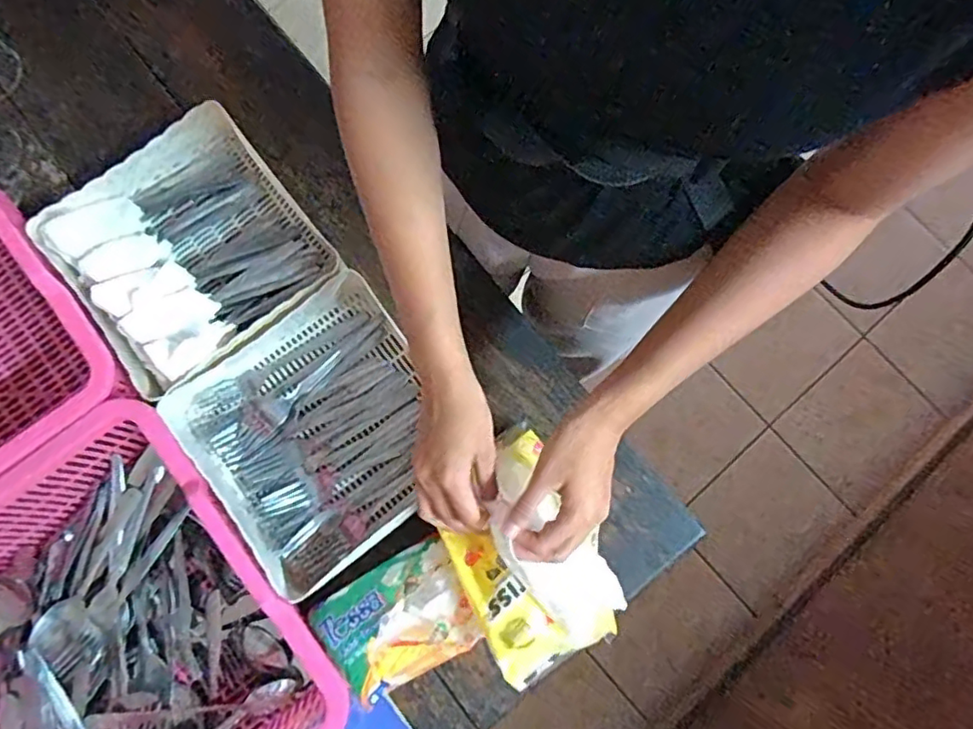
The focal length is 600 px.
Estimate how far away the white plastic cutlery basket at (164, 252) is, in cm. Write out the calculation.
Edges: (88, 311), (277, 178)
Actual size ≈ 22.0 cm
Size in the image = √((277 - 88)² + (311 - 178)²) = 231 px
Distance = focal length · actual size / size in the image = 600 · 22.0 / 231 = 57.1 cm
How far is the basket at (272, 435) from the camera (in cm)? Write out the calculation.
Edges: (206, 482), (406, 344)
Actual size ≈ 22.3 cm
Size in the image = √((406 - 206)² + (482 - 344)²) = 243 px
Distance = focal length · actual size / size in the image = 600 · 22.3 / 243 = 55.1 cm
